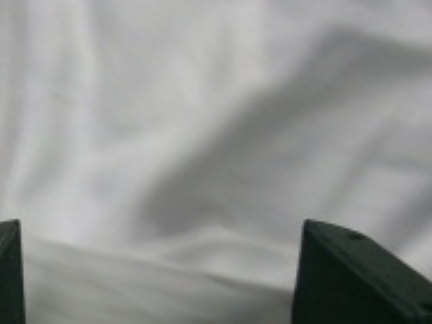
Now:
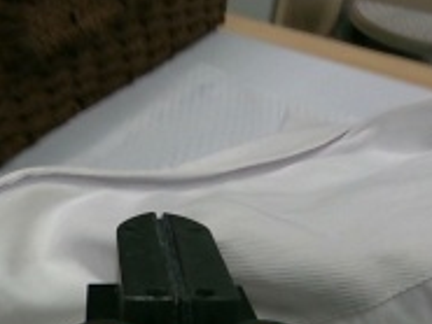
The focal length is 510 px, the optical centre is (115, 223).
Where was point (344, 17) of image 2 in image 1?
out of view
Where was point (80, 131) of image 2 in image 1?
out of view
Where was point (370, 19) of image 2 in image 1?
out of view
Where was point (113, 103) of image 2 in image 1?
out of view
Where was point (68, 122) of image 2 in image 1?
out of view
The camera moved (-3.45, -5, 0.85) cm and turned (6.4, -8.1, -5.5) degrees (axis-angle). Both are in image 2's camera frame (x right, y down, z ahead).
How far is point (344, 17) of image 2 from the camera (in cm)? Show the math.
Same point in image 1: out of view, so can't triangulate
Estimated depth ≈ 168.9 cm
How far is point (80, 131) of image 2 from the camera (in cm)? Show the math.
Same point in image 1: out of view, so can't triangulate
Estimated depth ≈ 32.5 cm
